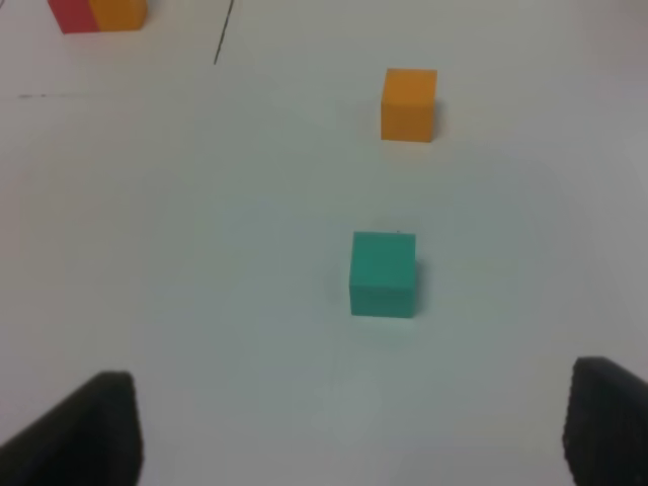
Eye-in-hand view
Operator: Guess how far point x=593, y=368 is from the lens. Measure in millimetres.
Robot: 111 mm
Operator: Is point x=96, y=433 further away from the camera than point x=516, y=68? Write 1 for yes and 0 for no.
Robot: 0
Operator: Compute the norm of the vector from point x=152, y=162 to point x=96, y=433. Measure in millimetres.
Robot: 439 mm
